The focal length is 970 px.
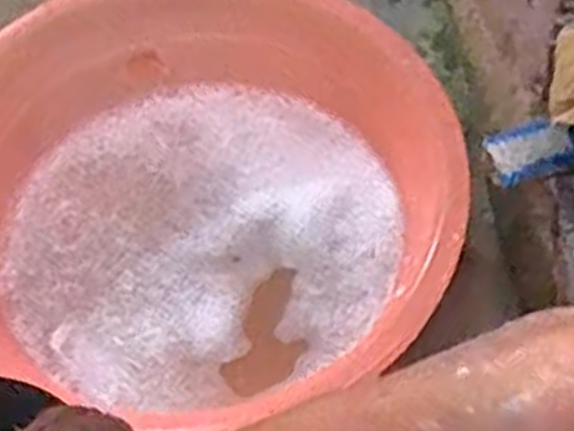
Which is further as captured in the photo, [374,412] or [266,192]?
[266,192]

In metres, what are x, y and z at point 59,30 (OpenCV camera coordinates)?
(-0.201, -0.164, 0.889)

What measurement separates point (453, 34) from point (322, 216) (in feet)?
0.911

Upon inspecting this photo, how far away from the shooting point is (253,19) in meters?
0.918

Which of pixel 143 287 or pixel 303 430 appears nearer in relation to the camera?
pixel 303 430

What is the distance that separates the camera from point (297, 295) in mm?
838

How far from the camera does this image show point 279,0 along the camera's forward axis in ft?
2.943

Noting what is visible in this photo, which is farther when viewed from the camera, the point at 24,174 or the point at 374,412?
the point at 24,174

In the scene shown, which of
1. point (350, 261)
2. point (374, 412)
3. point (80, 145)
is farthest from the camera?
point (80, 145)

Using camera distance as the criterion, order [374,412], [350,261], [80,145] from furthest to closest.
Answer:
[80,145] → [350,261] → [374,412]

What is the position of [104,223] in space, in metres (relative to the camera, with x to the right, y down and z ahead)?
(-0.166, 0.008, 0.897)

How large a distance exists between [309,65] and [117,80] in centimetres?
18.3

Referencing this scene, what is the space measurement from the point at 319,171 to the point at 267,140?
69 mm

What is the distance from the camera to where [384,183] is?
872mm

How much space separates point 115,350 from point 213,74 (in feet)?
0.982

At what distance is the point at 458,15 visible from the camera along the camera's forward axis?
1.006 m

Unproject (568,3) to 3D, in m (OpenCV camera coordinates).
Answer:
(0.209, -0.157, 0.719)

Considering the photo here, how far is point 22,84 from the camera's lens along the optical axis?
2.896 ft

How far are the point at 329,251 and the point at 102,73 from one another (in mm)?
279

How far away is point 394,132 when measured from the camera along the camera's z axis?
2.835 ft

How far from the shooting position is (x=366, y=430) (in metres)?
0.290

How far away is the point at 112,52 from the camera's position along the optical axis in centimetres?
92.5

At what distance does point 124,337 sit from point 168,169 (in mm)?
182
